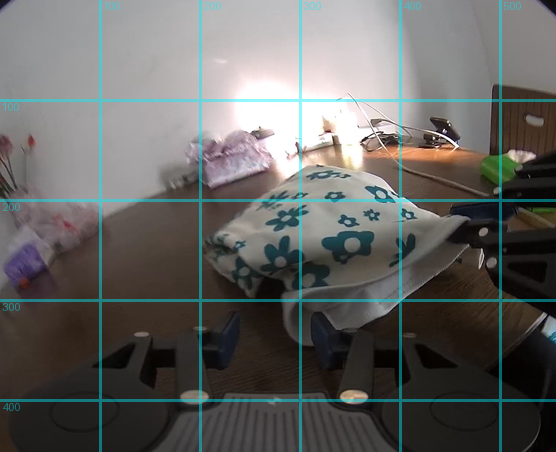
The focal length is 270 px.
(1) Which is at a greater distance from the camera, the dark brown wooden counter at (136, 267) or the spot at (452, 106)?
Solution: the spot at (452, 106)
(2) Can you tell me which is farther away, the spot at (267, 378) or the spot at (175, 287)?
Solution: the spot at (175, 287)
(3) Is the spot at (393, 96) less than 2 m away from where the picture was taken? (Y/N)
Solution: Y
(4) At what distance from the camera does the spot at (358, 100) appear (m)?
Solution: 0.845 m
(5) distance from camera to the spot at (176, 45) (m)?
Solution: 0.661 m
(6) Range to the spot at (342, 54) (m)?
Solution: 0.772 m
